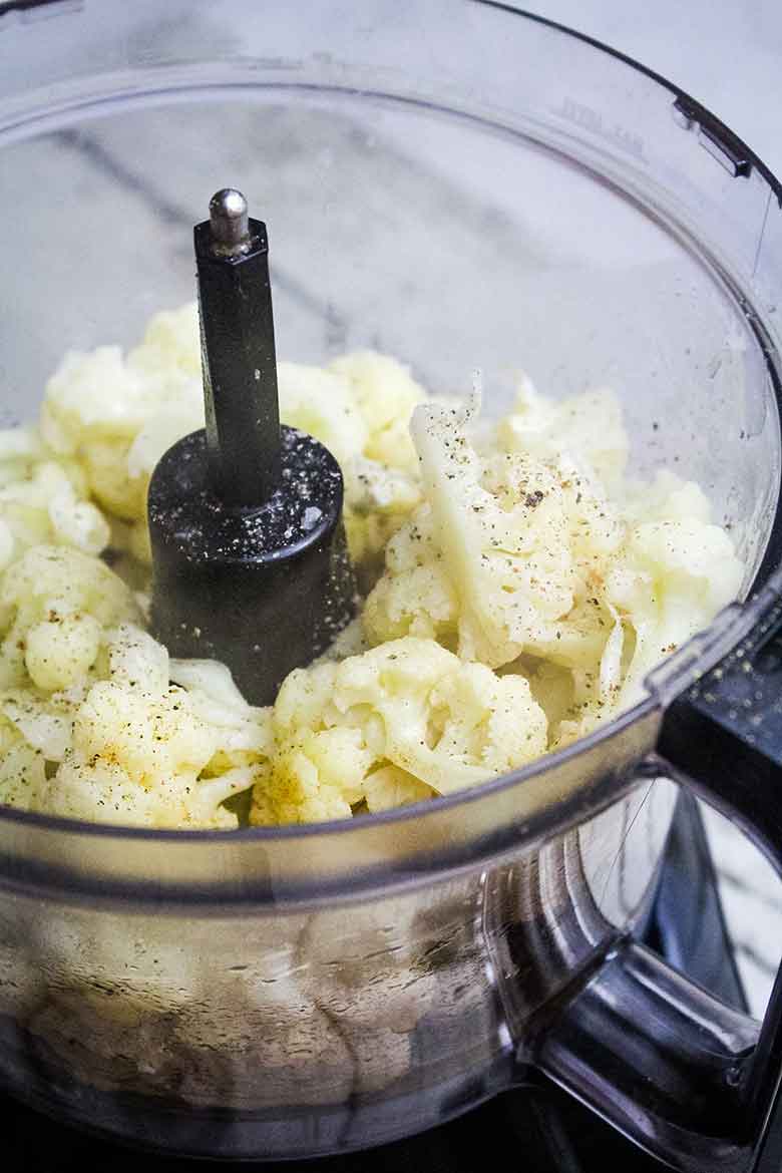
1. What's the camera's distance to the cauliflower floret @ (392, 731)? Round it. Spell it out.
forty-two centimetres
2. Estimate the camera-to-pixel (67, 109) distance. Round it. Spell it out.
fifty-one centimetres
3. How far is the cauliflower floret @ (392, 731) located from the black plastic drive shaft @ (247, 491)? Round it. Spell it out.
seven centimetres
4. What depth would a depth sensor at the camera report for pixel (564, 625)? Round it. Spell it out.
forty-four centimetres
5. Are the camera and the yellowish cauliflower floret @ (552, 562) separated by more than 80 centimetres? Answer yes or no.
no
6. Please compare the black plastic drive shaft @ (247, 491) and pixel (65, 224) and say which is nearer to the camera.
the black plastic drive shaft @ (247, 491)
